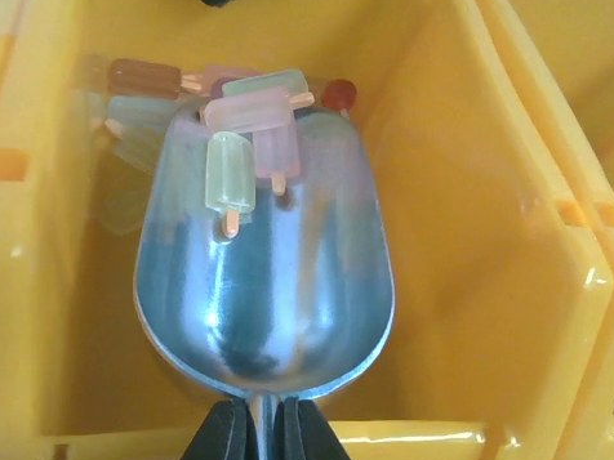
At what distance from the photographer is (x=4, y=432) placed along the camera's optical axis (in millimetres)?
80

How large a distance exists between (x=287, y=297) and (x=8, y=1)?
0.088 meters

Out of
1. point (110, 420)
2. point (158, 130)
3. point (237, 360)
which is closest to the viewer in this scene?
point (237, 360)

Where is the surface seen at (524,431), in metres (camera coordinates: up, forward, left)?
(-0.045, 0.114, -0.048)

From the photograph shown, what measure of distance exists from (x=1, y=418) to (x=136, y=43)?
13.6 cm

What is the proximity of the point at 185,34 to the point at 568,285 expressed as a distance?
0.466 feet

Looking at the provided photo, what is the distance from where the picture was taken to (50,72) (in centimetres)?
9.5

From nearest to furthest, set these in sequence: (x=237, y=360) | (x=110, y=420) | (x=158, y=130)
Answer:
(x=237, y=360)
(x=110, y=420)
(x=158, y=130)

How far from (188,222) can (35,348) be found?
0.051 metres

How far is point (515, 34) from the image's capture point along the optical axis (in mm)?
149

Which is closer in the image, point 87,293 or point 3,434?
point 3,434

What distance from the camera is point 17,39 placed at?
97 mm

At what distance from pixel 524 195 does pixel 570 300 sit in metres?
0.027

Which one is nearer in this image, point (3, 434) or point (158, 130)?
point (3, 434)

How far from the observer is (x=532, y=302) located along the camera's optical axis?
116 millimetres

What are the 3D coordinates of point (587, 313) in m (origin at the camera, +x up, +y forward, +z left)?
(-0.017, 0.106, -0.057)

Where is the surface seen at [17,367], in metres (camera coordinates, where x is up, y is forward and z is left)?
(-0.023, 0.078, 0.048)

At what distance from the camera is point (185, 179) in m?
0.131

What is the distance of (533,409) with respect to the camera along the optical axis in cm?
11.3

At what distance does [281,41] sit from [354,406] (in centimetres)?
12.8

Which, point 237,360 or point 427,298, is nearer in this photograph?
point 237,360

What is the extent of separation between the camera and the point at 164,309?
108 millimetres

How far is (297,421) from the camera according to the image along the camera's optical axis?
0.261 ft
